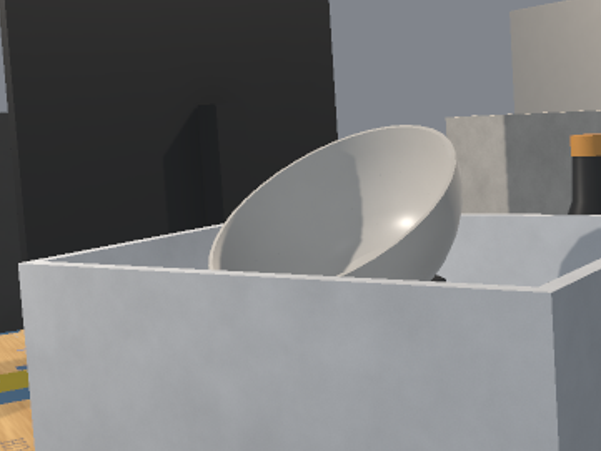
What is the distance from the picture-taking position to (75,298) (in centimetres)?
66.5

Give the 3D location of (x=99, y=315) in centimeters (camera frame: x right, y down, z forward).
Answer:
(-13.3, 5.9, 65.3)

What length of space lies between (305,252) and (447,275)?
0.145 meters

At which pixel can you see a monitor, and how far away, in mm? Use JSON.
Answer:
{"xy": [150, 64], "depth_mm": 1001}

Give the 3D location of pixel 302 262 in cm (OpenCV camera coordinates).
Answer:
(0.2, 2.8, 73.7)

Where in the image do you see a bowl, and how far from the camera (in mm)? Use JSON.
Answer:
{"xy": [352, 210], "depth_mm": 749}

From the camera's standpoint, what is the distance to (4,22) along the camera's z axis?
844 mm

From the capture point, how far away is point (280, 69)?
3.961 feet

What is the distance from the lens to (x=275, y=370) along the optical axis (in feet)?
1.857

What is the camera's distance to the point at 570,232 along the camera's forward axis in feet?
2.450

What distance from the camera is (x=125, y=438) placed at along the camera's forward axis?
2.140 feet

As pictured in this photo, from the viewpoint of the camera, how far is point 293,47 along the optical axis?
123.4 centimetres

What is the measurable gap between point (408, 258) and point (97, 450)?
0.835 ft

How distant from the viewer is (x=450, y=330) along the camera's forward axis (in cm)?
49.2
